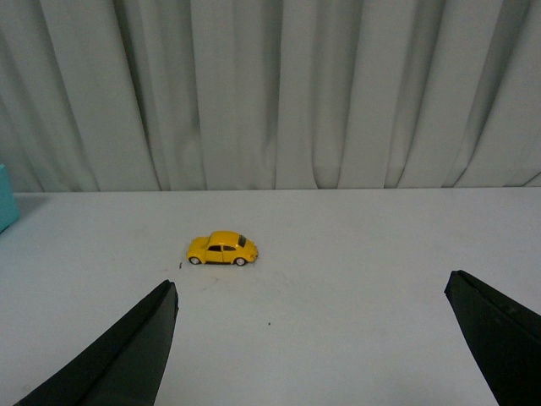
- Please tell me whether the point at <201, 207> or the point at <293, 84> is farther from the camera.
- the point at <201, 207>
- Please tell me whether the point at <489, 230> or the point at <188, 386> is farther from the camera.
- the point at <489, 230>
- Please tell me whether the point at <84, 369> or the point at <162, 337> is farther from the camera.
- the point at <162, 337>
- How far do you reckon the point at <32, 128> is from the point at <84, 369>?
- approximately 66.6 cm
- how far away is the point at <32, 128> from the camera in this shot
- approximately 58.7 cm
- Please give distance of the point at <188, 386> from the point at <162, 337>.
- approximately 29.4 cm
